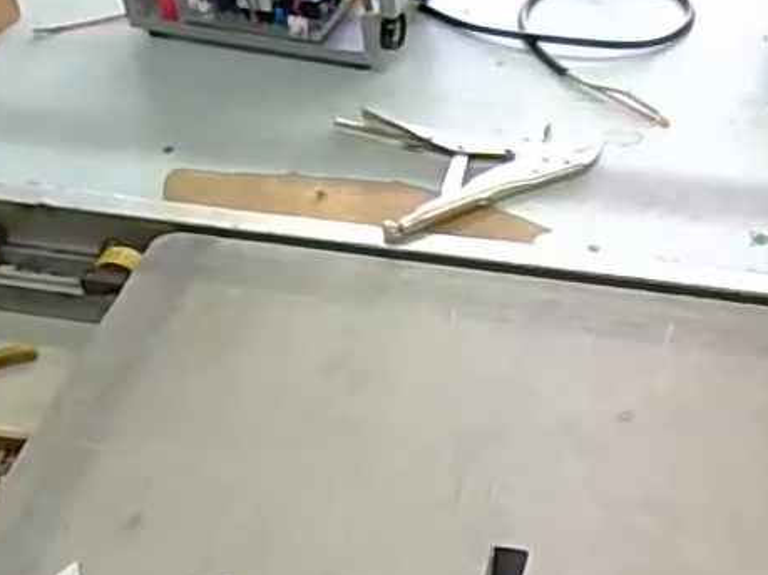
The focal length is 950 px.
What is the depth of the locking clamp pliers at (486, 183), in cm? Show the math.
Edge pixels: (382, 230), (601, 146)
Physical size across the view ≈ 20.5 cm
Size in the image = sqrt((601 - 382)^2 + (230 - 146)^2) = 235 px
Depth = focal length * physical size / size in the image = 950 * 20.5 / 235 = 82.9 cm
